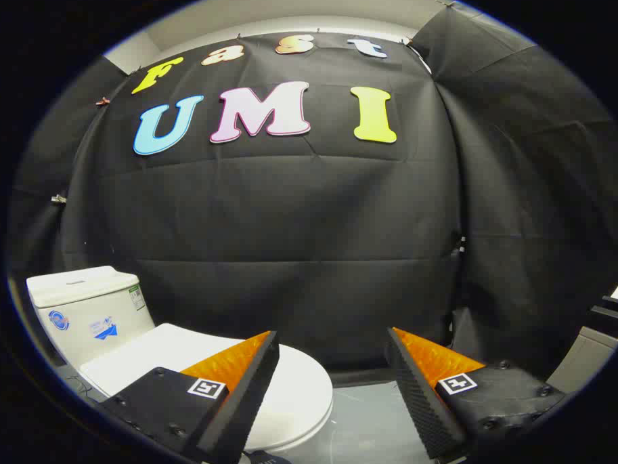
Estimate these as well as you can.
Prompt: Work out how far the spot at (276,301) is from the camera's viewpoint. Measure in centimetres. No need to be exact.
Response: 68

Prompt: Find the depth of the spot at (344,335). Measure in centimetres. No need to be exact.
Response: 68

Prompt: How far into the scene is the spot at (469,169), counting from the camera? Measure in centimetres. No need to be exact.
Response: 63

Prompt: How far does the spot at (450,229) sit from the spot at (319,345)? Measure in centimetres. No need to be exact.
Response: 67

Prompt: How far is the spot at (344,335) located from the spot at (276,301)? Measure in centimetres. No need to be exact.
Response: 27

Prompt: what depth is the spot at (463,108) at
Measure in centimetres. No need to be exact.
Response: 61

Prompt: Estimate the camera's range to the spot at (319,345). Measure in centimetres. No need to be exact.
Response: 68

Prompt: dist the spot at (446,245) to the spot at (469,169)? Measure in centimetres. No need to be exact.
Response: 35

